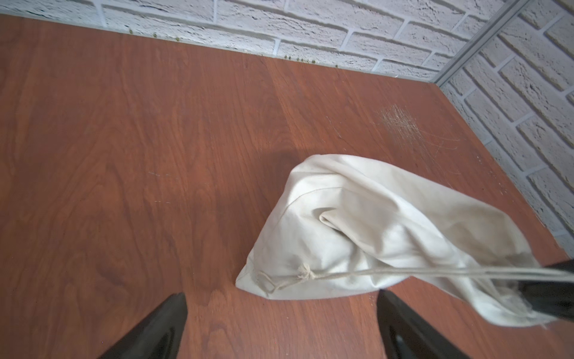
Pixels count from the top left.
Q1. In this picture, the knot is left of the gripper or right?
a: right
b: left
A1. a

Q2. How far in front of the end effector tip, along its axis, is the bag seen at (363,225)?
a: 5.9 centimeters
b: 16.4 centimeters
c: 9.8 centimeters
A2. a

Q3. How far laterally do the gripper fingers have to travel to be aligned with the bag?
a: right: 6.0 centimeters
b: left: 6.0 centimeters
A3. a

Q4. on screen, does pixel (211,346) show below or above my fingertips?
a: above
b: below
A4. b

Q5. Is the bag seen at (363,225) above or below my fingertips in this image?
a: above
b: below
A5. a

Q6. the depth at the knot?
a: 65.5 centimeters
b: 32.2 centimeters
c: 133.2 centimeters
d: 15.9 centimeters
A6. d

